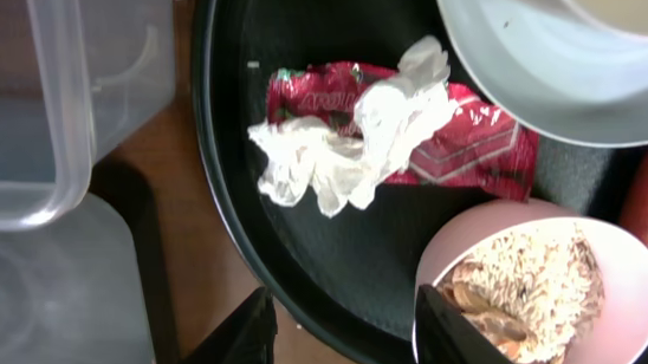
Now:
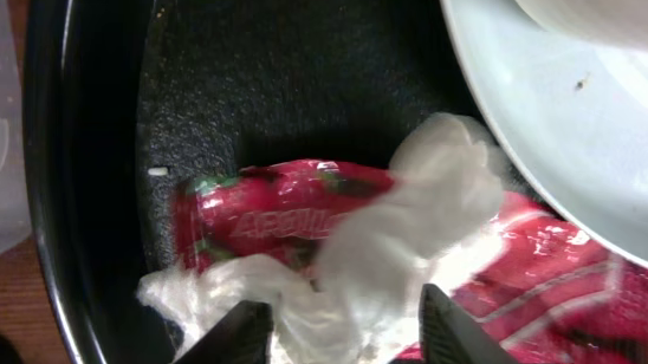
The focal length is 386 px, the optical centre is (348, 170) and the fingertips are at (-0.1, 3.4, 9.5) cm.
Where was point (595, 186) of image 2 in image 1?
[509, 83]
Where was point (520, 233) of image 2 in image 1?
[465, 108]
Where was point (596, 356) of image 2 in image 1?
[500, 181]
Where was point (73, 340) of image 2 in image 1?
[216, 156]
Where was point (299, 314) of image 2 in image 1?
[334, 146]
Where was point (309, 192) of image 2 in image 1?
[345, 81]
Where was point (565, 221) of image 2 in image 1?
[491, 104]
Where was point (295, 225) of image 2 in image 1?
[336, 102]
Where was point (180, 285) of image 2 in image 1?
[267, 131]
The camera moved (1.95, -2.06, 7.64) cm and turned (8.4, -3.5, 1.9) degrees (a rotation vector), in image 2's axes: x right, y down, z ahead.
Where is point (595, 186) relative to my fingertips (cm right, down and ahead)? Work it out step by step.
Same point in image 1: (509, 83)
Lens distortion: small
With the camera's turn undone = (509, 83) rotated by (-8.4, 3.5, -1.9) degrees = (531, 134)
Disparity in x = 531 - 595 = -64 px
Pixels from centre = 531 - 348 = 183 px
Depth = (focal length · move right - pixels from centre · move ahead) / disparity = (386 · 1.95 - 183 · 7.64) / (-64) = (752.7 - 1398.12) / (-64) = -645.42 / (-64) = 10.1 cm
Right of the camera = (x - centre x) · depth / focal length = (595 - 348) · 10.1 / 386 = 6.5 cm
Down from the camera = (y - centre y) · depth / focal length = (186 - 170) · 10.1 / 386 = 0.4 cm
Offset = (right, down, depth) - fingertips = (6.5, 0.4, 10.1) - (-0.1, 3.4, 9.5) = (6.6, -3.0, 0.6) cm
Between the fingers? no
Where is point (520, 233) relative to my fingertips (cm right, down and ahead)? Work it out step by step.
Same point in image 1: (465, 108)
Lens distortion: small
With the camera's turn undone = (465, 108) rotated by (-8.4, 3.5, -1.9) degrees = (488, 160)
Disparity in y = 160 - 233 = -73 px
Pixels from centre = 160 - 170 = -10 px
Depth = (focal length · move down - pixels from centre · move ahead) / disparity = (386 · (-2.06) - (-10) · 7.64) / (-73) = (-795.16 - (-76.4)) / (-73) = -718.76 / (-73) = 9.8 cm
Right of the camera = (x - centre x) · depth / focal length = (520 - 348) · 9.8 / 386 = 4.4 cm
Down from the camera = (y - centre y) · depth / focal length = (233 - 170) · 9.8 / 386 = 1.6 cm
Offset = (right, down, depth) - fingertips = (4.4, 1.6, 9.8) - (-0.1, 3.4, 9.5) = (4.5, -1.8, 0.3) cm
Between the fingers? maybe
